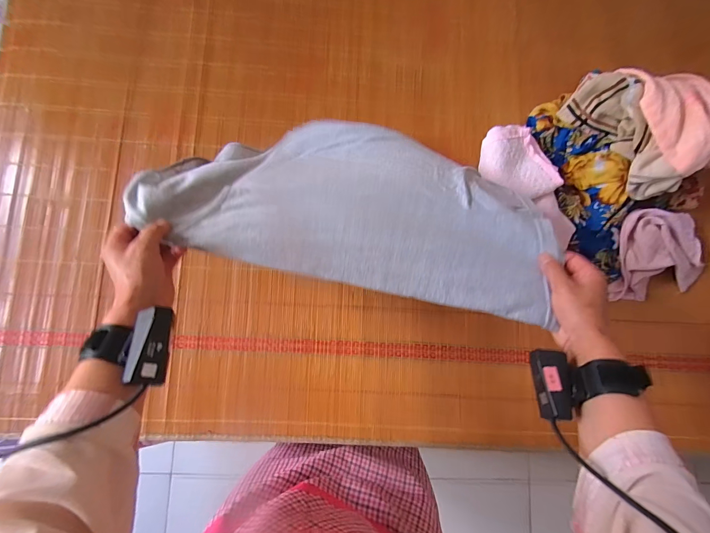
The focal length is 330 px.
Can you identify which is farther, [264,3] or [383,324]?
[264,3]

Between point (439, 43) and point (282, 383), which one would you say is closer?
point (282, 383)

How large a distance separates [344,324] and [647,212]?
628mm

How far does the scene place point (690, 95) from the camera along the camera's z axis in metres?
0.574

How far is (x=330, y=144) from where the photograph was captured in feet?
1.931

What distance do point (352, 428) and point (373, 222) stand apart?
40.1 centimetres

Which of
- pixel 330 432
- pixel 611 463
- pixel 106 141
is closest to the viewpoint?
pixel 611 463

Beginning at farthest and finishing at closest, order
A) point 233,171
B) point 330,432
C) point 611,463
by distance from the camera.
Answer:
point 330,432, point 233,171, point 611,463

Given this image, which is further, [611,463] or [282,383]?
[282,383]

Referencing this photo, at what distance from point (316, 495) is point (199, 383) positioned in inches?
11.71

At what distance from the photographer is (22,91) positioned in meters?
0.684

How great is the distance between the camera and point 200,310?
631 mm

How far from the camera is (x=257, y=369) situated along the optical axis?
2.035ft

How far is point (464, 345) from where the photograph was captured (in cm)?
64.3

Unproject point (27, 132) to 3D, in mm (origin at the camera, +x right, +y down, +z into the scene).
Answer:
(-665, -272, 666)

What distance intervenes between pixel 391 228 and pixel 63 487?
0.386m

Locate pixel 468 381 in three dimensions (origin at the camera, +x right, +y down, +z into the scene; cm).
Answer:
(21.7, 22.1, 62.9)

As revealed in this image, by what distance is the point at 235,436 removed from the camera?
60.6cm

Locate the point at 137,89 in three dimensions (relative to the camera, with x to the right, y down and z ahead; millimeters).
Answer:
(-463, -374, 696)

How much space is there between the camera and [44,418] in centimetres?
27.4

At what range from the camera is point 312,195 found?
0.466 meters

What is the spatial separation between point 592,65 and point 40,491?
106.2 centimetres

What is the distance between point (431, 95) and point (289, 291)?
533 mm
